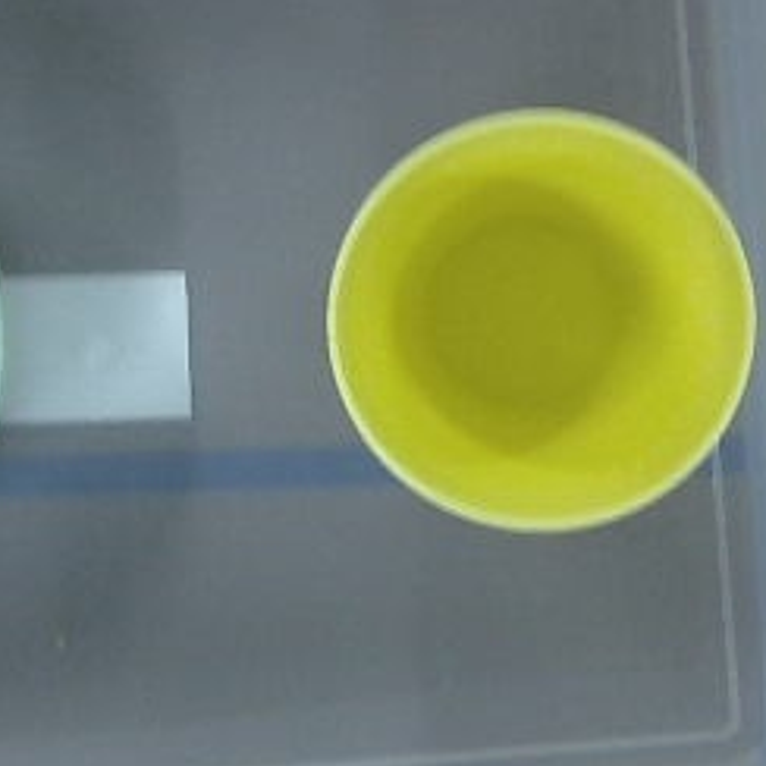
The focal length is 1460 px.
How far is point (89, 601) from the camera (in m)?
0.341
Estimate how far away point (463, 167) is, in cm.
27.6
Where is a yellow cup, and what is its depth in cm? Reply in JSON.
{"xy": [538, 309], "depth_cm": 34.0}
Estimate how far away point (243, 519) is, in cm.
34.2
